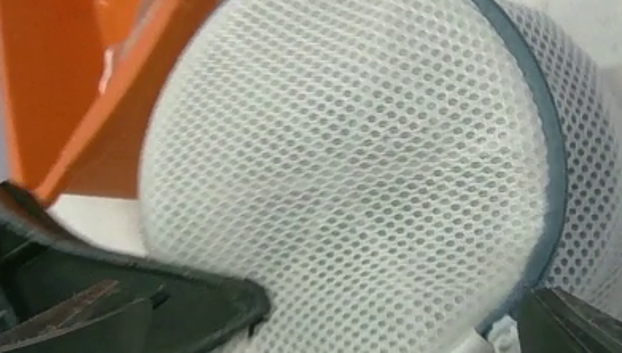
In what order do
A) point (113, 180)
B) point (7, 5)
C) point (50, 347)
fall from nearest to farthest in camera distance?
point (50, 347)
point (113, 180)
point (7, 5)

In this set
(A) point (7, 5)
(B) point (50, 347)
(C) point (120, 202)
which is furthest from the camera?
(A) point (7, 5)

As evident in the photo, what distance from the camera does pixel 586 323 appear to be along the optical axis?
0.112 m

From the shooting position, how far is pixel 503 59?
0.206 m

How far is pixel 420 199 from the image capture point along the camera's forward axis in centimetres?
21.0

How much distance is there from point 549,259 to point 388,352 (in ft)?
0.185

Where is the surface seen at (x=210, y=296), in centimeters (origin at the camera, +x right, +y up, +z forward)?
(-3.5, -4.3, 24.4)

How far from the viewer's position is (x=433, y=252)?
0.678ft

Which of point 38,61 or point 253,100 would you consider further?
point 38,61

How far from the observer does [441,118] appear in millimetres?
210

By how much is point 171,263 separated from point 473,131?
0.116m

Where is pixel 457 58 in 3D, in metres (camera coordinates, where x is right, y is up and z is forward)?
(0.045, 0.036, 0.212)

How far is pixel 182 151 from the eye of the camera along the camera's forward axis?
0.262 m

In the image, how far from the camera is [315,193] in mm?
231

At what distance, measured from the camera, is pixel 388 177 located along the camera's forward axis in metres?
0.217

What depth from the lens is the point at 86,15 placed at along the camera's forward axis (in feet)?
2.452

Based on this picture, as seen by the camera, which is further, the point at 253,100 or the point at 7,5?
the point at 7,5

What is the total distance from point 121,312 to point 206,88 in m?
0.136

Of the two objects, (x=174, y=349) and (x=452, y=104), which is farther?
(x=174, y=349)

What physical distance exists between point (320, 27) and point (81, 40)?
1.756ft

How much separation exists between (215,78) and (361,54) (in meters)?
0.059

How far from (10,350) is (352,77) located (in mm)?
152

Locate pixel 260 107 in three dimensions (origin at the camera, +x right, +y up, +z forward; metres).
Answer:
(-0.017, 0.024, 0.244)
